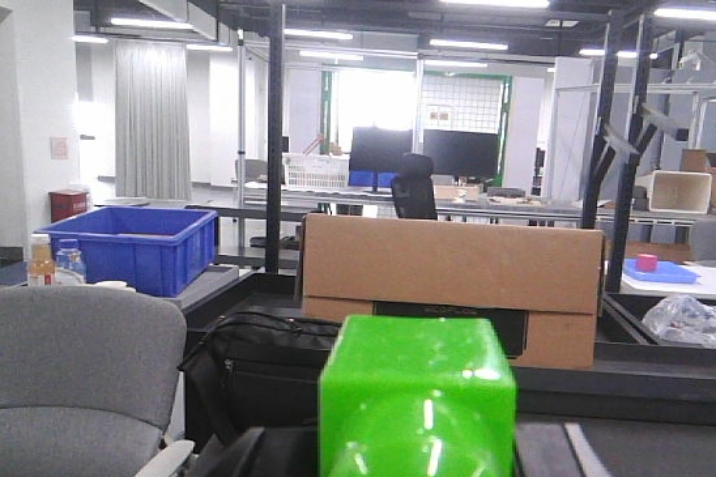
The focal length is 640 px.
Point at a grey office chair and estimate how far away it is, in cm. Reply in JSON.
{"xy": [84, 394], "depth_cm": 123.8}
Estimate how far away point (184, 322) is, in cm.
124.6
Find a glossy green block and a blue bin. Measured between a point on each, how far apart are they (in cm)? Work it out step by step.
Glossy green block: pixel (414, 472), depth ≈ 8.0 cm
Blue bin: pixel (127, 247), depth ≈ 152.1 cm
Difference in the image plane ≈ 66.0 cm
Depth difference = 152.1 − 8.0 = 144.1 cm
Total distance = √(difference in the image plane² + depth difference²) = √(66.0² + 144.1²) = 158.5 cm
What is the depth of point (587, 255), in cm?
97.3
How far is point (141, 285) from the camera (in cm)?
155.1
